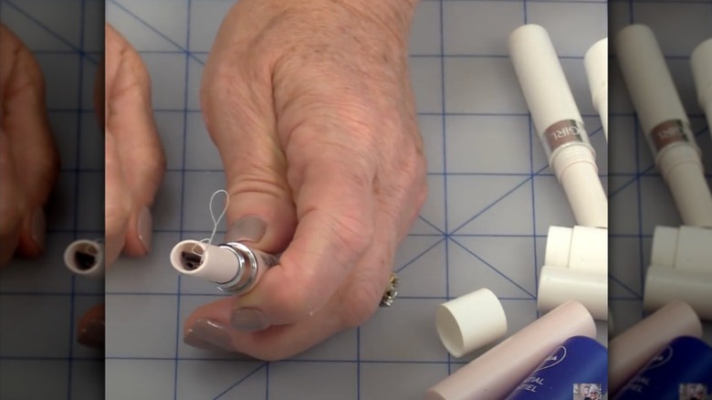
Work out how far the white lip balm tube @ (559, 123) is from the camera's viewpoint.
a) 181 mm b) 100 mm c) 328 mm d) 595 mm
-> c
